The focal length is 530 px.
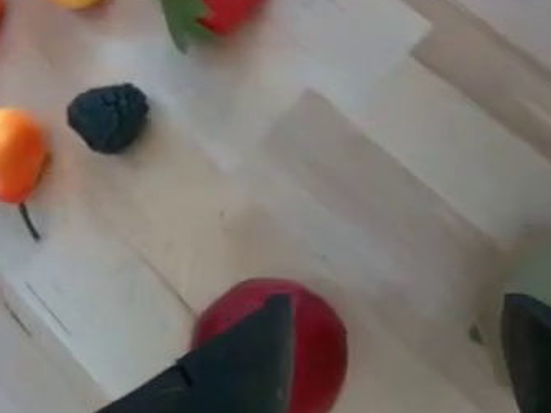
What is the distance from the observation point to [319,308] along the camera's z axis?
15.4cm

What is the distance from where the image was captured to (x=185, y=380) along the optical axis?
71 mm

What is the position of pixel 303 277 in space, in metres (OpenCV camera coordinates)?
(0.010, 0.024, 0.186)

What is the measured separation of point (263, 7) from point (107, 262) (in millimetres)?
111

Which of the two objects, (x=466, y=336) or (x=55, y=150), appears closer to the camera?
(x=466, y=336)

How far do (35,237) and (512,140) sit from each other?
7.11 inches

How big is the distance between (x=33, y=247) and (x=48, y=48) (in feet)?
0.260

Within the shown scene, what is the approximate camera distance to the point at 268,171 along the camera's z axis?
194 millimetres

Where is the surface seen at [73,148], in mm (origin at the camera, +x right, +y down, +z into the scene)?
(-77, -22, 222)

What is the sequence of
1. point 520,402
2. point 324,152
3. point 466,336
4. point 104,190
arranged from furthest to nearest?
point 104,190
point 324,152
point 466,336
point 520,402

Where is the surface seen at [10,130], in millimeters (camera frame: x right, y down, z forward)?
(-92, -26, 206)

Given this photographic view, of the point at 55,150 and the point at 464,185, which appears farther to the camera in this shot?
the point at 55,150

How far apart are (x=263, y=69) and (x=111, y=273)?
9.5 cm

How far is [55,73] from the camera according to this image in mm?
229

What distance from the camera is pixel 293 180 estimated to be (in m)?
0.191

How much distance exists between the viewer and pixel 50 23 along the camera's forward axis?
9.16 inches

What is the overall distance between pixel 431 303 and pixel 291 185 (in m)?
0.063

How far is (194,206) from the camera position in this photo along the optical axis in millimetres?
202

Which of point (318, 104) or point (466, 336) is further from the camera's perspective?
point (318, 104)

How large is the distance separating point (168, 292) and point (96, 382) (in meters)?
0.044

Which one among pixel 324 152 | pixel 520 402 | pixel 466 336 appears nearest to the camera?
pixel 520 402

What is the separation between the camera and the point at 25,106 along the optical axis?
0.760 ft

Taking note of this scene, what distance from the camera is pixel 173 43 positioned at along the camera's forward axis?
0.213 meters
